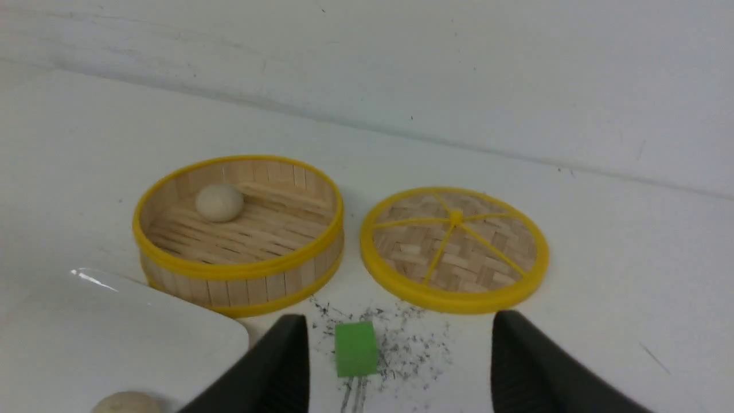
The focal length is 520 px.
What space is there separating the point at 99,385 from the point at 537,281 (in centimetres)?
43.3

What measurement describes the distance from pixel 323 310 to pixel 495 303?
0.584 ft

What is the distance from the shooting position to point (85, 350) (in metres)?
0.476

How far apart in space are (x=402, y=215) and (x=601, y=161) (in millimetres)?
342

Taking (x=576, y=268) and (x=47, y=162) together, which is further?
(x=47, y=162)

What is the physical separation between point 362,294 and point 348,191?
19.8 centimetres

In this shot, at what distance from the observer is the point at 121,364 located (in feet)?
1.527

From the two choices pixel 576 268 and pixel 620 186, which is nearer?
pixel 576 268

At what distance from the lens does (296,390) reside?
10.3 cm

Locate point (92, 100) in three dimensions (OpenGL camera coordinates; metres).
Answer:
(-0.501, 0.202, -0.917)

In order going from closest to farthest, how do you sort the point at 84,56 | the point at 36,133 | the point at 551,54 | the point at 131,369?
the point at 131,369 → the point at 551,54 → the point at 36,133 → the point at 84,56

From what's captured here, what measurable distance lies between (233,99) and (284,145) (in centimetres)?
19.6

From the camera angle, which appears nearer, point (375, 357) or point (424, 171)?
point (375, 357)

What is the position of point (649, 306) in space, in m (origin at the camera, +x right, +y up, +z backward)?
(0.292, -0.097, -0.562)

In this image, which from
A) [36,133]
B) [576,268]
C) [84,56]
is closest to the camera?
[576,268]

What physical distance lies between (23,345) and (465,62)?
0.628m

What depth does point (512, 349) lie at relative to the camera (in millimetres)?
100

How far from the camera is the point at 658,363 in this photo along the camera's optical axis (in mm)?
499

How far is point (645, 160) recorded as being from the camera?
74.9cm

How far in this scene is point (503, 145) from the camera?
2.653 ft

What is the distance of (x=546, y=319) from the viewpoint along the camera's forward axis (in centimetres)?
53.8

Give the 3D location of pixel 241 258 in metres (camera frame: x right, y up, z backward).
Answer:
(-0.147, -0.046, -0.558)

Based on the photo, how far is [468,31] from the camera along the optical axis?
2.378 ft
